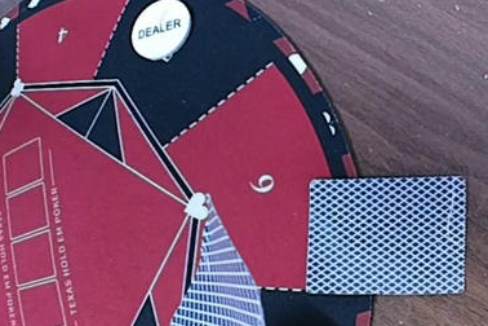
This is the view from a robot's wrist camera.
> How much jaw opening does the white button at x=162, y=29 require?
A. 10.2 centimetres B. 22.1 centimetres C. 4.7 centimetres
C
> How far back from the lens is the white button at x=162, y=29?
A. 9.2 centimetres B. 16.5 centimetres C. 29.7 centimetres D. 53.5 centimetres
C
